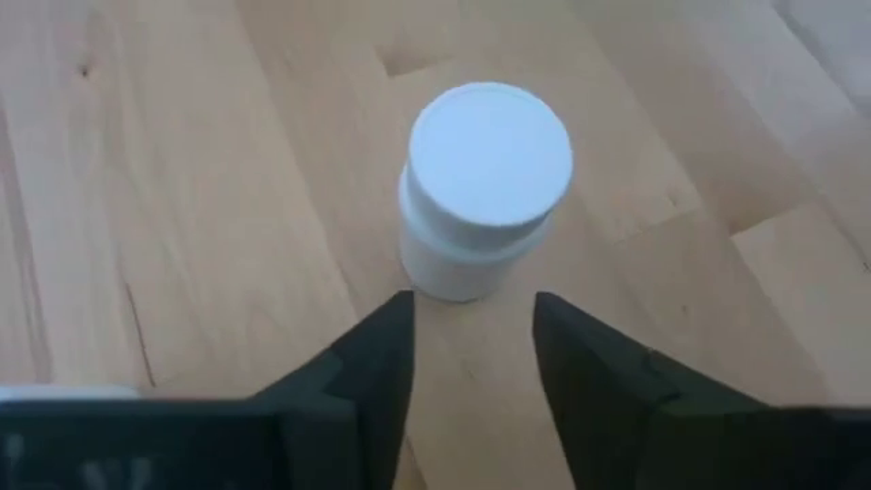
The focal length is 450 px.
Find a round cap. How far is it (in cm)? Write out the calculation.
Position in the image: (491, 147)
Opposite edges: (410, 155), (570, 155)
Size in the image = 570 − 410 = 160 px
Actual size ≈ 3.4 cm
Depth = focal length × actual size ÷ size in the image = 450 × 3.4 ÷ 160 = 9.6 cm
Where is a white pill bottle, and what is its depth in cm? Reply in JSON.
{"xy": [485, 178], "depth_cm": 9.1}
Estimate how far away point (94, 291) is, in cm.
15.0
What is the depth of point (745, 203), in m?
0.174
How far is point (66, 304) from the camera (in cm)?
14.8
